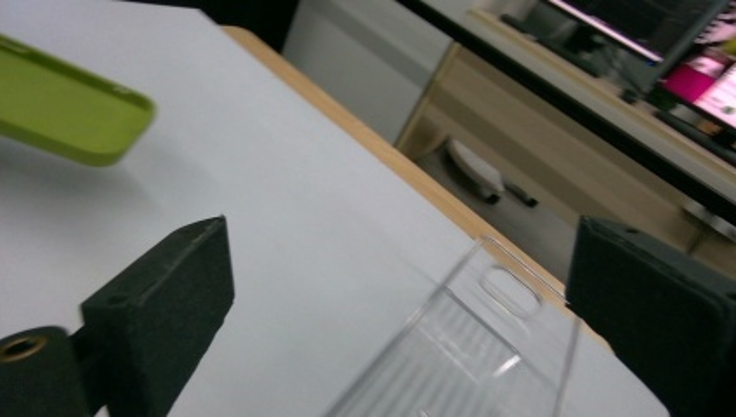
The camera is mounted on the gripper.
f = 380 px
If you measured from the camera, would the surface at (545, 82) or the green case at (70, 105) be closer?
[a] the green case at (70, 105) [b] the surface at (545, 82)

[a] the green case at (70, 105)

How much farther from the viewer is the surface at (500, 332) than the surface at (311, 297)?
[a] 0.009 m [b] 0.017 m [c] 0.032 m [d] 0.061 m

[d] 0.061 m

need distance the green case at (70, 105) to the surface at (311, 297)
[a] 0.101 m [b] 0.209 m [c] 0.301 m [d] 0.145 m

[b] 0.209 m

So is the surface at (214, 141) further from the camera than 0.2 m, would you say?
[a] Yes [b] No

[a] Yes

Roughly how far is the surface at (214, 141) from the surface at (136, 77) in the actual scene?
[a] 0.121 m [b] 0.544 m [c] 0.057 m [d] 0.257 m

[a] 0.121 m

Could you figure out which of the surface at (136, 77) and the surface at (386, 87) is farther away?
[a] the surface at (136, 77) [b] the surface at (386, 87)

[b] the surface at (386, 87)

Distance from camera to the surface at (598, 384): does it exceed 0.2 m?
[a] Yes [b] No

[a] Yes

